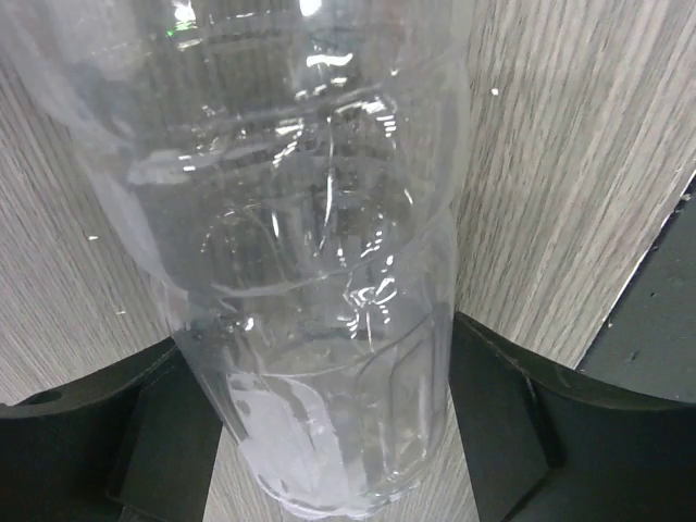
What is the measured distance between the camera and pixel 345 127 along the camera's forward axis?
0.307 feet

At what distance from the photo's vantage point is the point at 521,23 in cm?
9.0

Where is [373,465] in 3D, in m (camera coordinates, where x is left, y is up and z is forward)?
(-0.007, -0.062, 0.129)

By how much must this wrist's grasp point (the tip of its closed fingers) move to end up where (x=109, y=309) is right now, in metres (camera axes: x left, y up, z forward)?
(0.084, 0.001, 0.006)

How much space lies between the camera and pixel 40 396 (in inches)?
2.94

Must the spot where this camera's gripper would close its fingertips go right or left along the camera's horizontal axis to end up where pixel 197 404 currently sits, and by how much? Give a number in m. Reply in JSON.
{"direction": "left", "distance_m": 0.035}

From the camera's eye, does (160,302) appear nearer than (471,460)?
No

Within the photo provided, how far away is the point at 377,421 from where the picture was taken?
12.1cm

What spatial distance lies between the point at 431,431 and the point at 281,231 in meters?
0.085

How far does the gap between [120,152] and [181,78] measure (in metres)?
0.023

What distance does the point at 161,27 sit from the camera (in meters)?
0.086

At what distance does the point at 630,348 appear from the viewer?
0.509 feet

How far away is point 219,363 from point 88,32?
0.079 meters

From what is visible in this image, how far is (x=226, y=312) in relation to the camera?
103 millimetres

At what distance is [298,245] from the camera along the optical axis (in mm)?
96

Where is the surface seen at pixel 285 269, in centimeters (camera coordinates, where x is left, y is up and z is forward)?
(1.5, -0.1, 9.8)

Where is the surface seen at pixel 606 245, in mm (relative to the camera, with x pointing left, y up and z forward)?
(-77, 5, 127)

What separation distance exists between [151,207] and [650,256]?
140 mm

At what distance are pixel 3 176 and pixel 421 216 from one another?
11.8 centimetres

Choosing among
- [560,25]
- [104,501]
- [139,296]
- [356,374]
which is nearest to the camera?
[104,501]

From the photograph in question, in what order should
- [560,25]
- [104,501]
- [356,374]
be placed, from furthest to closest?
[356,374]
[560,25]
[104,501]

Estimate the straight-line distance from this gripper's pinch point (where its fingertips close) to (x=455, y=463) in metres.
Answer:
0.128

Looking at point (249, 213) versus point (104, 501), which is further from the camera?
point (249, 213)

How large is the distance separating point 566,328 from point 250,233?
0.118 m

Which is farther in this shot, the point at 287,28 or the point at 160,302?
the point at 160,302

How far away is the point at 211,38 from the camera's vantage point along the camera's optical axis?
3.42 inches

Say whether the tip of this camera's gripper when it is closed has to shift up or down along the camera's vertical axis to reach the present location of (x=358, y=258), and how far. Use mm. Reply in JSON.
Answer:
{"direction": "up", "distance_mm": 19}
